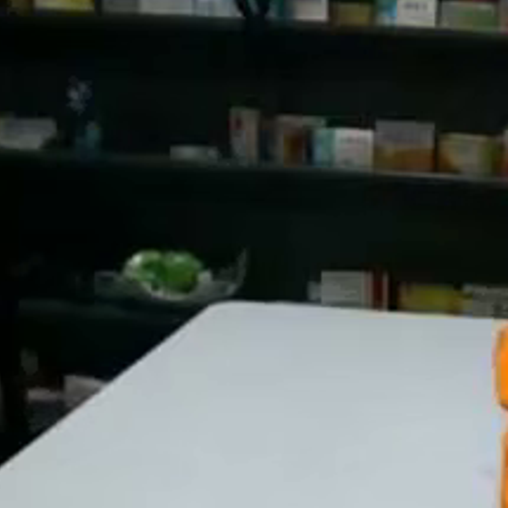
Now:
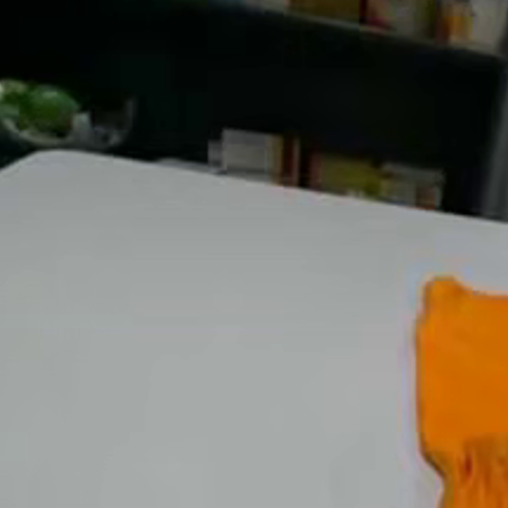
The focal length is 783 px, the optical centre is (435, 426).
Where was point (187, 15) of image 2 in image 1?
[287, 181]
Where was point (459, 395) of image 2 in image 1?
out of view
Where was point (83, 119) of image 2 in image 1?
[206, 275]
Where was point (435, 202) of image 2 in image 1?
out of view
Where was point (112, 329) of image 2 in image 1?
[295, 419]
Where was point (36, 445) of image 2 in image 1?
[267, 488]
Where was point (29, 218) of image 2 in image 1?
[219, 352]
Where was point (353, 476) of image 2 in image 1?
[475, 496]
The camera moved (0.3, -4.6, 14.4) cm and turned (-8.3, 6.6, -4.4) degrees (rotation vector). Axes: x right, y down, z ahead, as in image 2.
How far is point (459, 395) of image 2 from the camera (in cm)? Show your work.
Same point in image 1: out of view, so can't triangulate
Depth ~ 37.7 cm
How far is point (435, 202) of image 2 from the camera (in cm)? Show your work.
Same point in image 1: out of view, so can't triangulate
Depth ~ 181.0 cm
